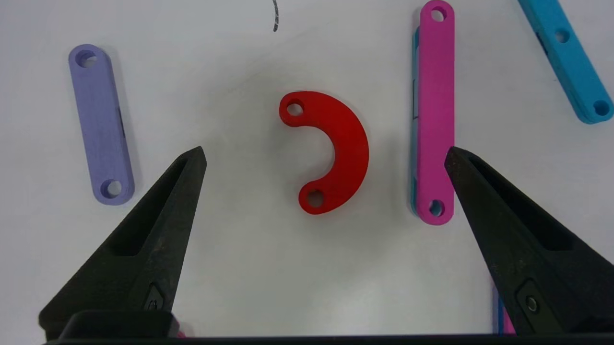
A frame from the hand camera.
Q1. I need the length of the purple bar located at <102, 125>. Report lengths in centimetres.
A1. 8.9

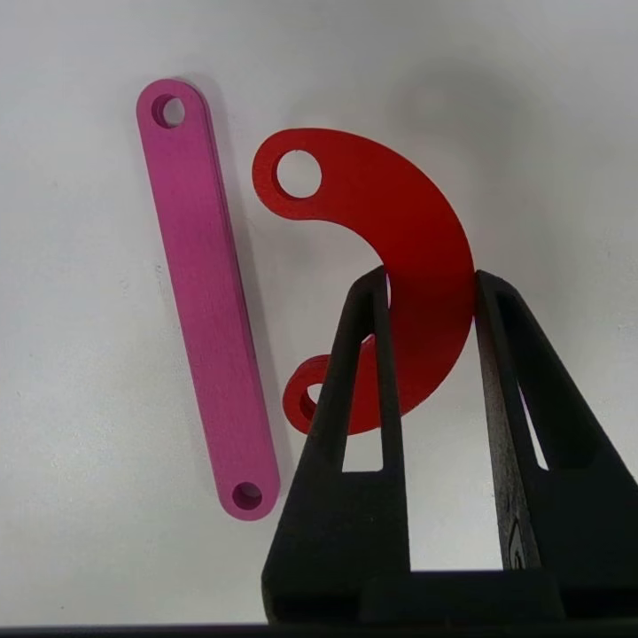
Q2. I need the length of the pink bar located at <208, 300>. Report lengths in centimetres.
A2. 12.9

